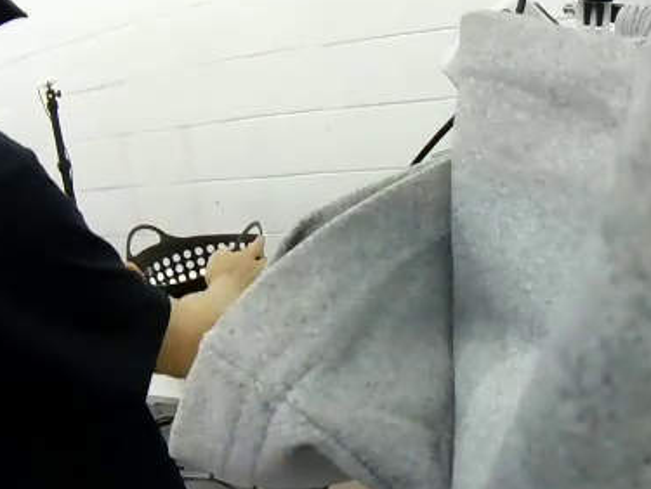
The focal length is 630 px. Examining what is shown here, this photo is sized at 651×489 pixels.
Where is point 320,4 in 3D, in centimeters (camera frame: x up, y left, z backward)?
(69.5, 2.3, -172.7)

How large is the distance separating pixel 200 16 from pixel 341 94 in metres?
0.532

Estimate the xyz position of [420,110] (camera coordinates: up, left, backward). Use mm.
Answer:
(378, -263, -1717)

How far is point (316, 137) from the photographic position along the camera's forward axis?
1850mm

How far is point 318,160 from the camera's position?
1.867m

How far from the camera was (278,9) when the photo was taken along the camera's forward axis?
1774 mm

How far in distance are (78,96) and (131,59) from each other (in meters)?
0.283

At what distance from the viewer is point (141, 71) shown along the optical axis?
79.05 inches

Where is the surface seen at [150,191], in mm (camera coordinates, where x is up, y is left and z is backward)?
(186, 614, -2136)

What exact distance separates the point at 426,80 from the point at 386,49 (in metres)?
0.144

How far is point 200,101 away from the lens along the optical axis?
195.8cm

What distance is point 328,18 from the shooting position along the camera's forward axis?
1732 mm

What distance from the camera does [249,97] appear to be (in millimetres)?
1890

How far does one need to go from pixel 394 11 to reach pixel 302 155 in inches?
20.05

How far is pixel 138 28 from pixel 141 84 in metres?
0.190

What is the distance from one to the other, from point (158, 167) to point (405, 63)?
915mm

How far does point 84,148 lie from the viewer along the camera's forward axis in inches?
86.49

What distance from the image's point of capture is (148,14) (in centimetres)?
193.4
